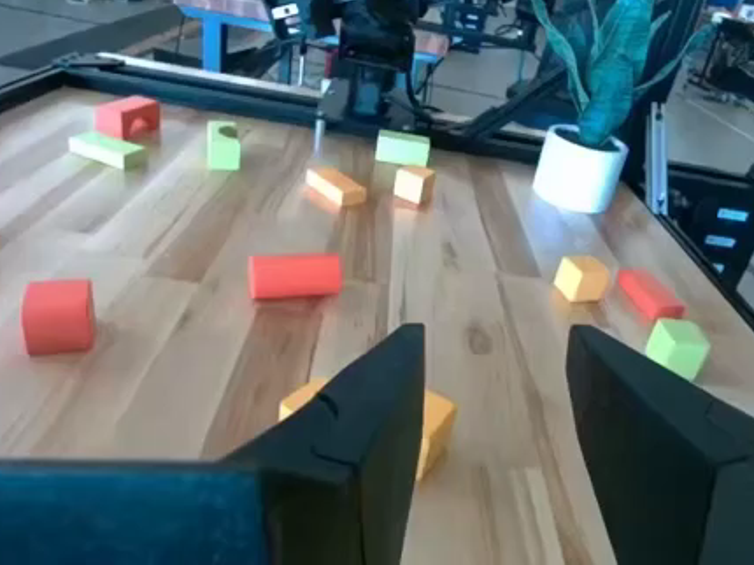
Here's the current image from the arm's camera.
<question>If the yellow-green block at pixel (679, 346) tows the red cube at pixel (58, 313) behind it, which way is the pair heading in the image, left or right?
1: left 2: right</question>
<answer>2</answer>
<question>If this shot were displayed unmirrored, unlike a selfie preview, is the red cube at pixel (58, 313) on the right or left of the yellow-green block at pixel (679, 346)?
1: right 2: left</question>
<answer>2</answer>
